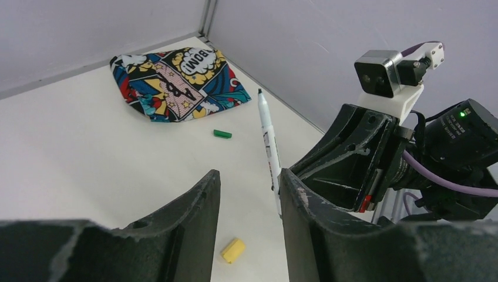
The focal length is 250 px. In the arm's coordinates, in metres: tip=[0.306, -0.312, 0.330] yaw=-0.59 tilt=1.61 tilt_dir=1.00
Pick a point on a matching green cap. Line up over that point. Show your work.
Matching green cap: pixel (222, 134)
Spot straight below the gripper: below the image
Offset right in the image: about 0.037 m
Offset up in the image: about 0.308 m
Image right, in the arm's axes = (cos(yaw), sin(yaw)) = (cos(-0.59), sin(-0.59)) = (0.831, -0.556)
Image up, in the arm's axes = (-sin(yaw), cos(yaw)) = (0.556, 0.831)
Move = offset right * image right + offset up * image up = 0.037 * (0.831, -0.556) + 0.308 * (0.556, 0.831) = (0.202, 0.235) m
Goal = tip + move = (0.306, -0.312) + (0.202, 0.235) = (0.508, -0.077) m
Length of the move = sqrt(0.202^2 + 0.235^2) = 0.310 m
Lined up already (within 0.02 m)? 0.310 >= 0.02, so no
